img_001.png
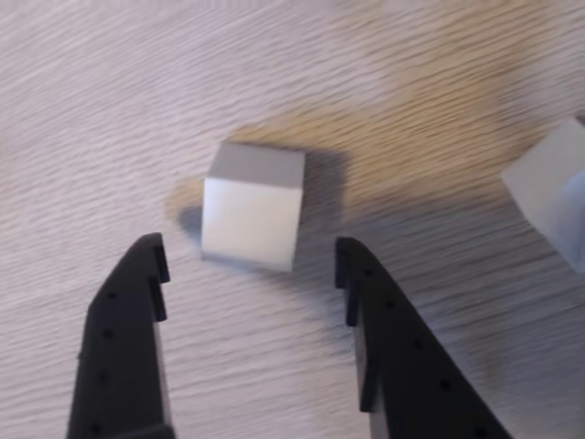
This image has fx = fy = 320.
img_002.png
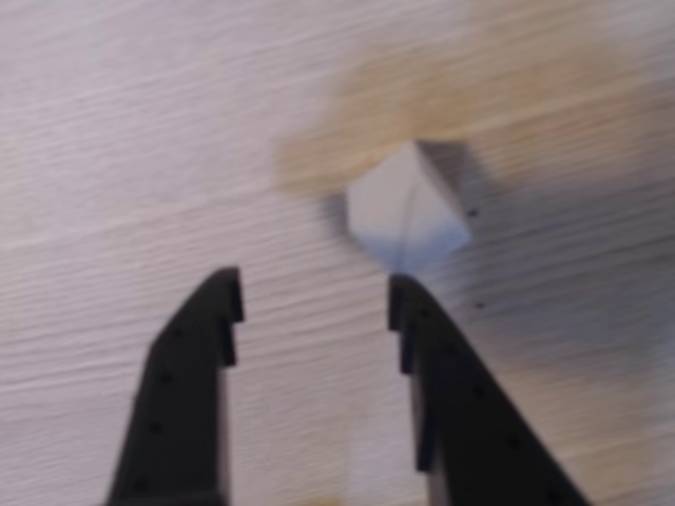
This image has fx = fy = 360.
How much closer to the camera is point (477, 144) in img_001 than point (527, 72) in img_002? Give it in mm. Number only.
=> 21
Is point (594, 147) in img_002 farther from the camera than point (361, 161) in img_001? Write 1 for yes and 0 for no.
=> 1
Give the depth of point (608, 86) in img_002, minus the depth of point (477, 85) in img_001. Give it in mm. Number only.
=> 27
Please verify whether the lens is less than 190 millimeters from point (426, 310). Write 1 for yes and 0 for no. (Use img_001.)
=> 1
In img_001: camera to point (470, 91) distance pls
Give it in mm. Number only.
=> 115
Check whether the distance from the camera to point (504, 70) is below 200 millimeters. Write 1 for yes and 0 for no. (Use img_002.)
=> 1
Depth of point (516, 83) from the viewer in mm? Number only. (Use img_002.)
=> 141
